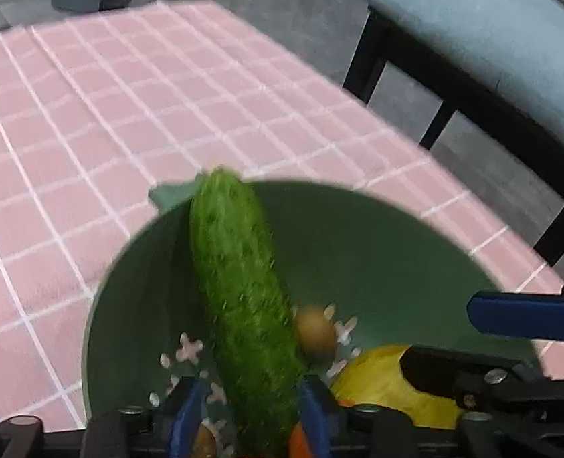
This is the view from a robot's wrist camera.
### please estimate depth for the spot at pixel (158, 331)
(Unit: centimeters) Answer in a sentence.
The camera sees the spot at pixel (158, 331) at a depth of 22.3 centimeters.

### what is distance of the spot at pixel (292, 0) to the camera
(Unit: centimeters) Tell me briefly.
The depth at the spot at pixel (292, 0) is 180.3 centimeters.

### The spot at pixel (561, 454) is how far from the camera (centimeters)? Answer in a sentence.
From the lens, the spot at pixel (561, 454) is about 7.5 centimeters away.

